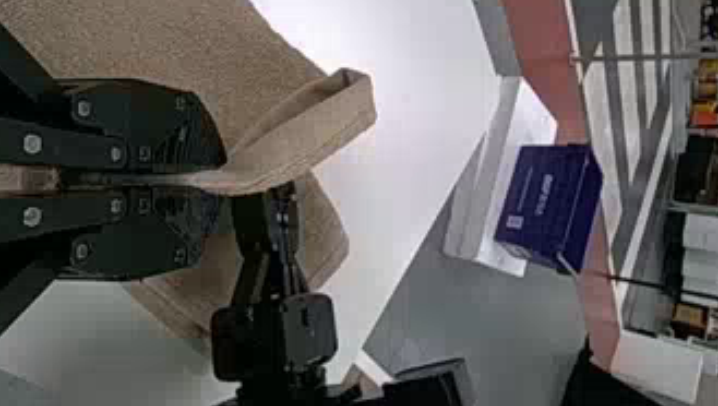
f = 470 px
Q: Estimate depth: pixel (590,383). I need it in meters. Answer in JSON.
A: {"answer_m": 4.13}
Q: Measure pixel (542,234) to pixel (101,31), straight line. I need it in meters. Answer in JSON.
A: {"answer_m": 2.02}
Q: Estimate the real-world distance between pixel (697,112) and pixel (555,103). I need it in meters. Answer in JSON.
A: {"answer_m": 5.93}
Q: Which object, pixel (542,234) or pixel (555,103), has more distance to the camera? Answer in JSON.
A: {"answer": "pixel (555,103)"}
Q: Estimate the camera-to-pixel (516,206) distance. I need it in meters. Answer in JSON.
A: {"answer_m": 2.18}
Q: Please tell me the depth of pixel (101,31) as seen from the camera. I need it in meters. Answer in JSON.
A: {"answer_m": 0.28}
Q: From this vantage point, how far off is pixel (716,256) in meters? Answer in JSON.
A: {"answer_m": 7.23}
